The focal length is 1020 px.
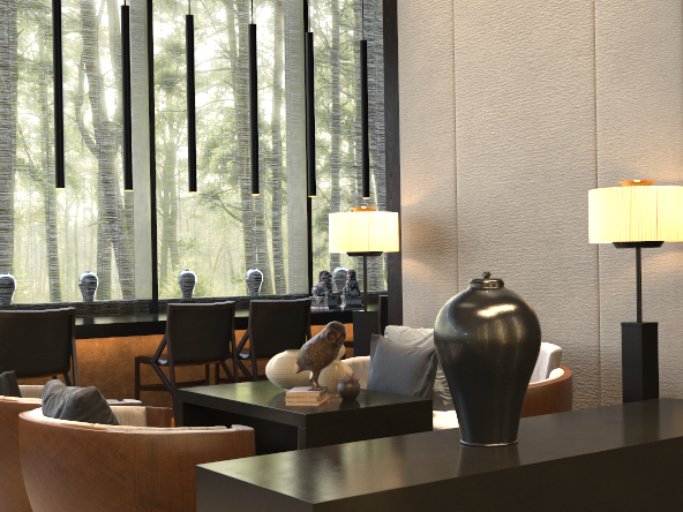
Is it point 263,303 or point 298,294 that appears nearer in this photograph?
point 263,303

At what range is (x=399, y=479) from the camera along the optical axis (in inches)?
96.4

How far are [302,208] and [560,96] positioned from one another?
190 inches

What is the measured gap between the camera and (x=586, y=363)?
455cm

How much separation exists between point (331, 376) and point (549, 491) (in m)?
1.47

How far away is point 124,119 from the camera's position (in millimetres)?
7057

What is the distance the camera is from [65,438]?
295 cm

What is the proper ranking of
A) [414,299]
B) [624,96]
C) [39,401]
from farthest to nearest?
[414,299], [624,96], [39,401]

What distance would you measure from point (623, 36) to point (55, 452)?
2891mm

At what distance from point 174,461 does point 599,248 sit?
2327mm

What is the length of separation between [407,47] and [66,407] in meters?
3.25

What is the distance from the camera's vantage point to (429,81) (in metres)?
5.46

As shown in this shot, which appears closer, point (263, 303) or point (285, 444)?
point (285, 444)

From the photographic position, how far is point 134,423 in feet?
11.7

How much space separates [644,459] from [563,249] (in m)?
1.92

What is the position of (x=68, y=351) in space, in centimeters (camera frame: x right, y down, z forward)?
(-159, 56, 603)

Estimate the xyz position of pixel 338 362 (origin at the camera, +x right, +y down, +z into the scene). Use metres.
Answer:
(-0.01, 0.42, 4.02)

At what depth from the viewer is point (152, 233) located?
8.41 meters

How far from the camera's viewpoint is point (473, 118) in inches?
203

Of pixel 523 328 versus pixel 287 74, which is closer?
pixel 523 328

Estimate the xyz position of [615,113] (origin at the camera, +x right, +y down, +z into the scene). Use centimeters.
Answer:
(119, -62, 440)

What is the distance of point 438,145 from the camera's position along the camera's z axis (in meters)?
5.40

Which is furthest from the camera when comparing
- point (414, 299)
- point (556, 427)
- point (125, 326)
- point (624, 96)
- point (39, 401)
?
point (125, 326)
